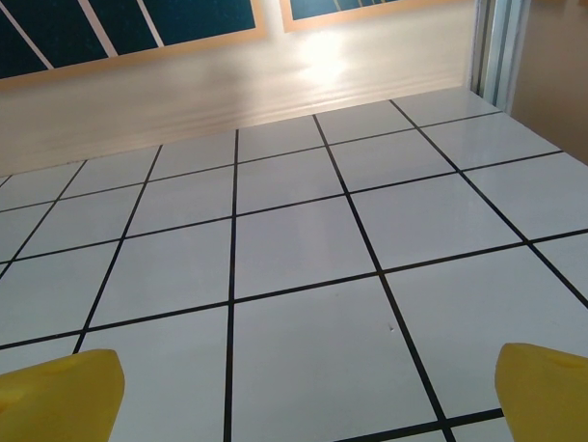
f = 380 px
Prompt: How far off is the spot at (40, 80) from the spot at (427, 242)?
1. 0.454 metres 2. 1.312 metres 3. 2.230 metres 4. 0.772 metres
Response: 1

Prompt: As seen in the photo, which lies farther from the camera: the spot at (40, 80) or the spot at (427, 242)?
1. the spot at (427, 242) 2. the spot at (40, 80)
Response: 2

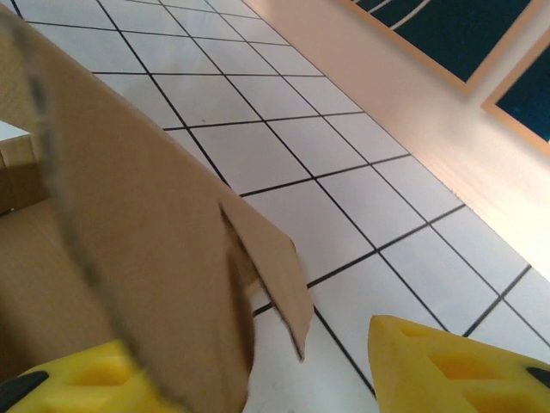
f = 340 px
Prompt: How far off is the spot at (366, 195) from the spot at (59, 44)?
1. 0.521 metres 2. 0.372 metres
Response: 2

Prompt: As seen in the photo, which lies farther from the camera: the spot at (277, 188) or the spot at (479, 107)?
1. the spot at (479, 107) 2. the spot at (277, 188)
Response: 1

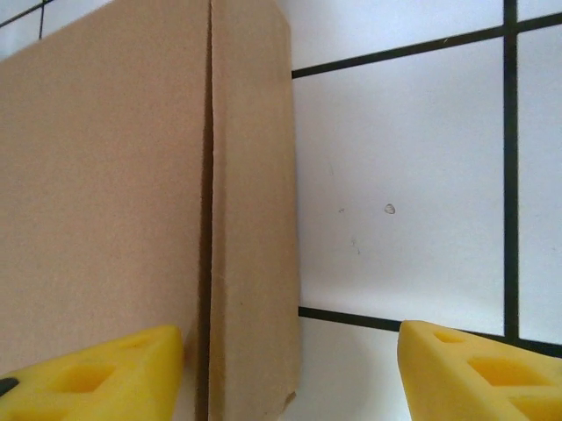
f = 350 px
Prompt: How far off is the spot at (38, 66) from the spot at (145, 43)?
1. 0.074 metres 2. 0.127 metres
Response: 1

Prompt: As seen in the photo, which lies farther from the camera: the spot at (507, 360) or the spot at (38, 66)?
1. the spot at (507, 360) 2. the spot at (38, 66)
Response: 2

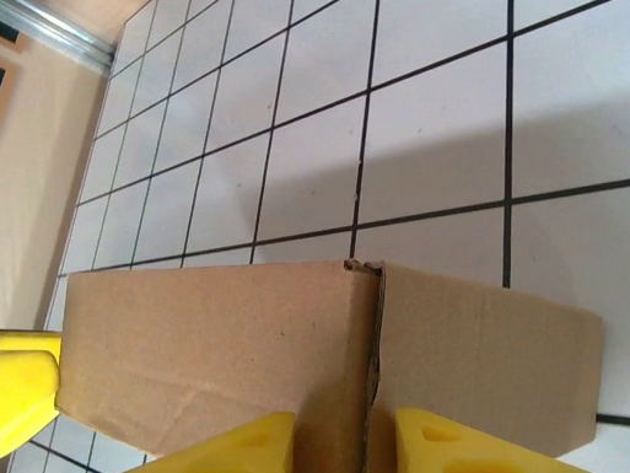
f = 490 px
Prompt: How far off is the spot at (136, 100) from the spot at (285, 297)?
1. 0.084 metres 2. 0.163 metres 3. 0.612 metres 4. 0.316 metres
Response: 3

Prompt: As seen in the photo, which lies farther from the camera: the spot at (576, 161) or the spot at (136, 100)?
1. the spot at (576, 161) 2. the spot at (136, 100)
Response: 2

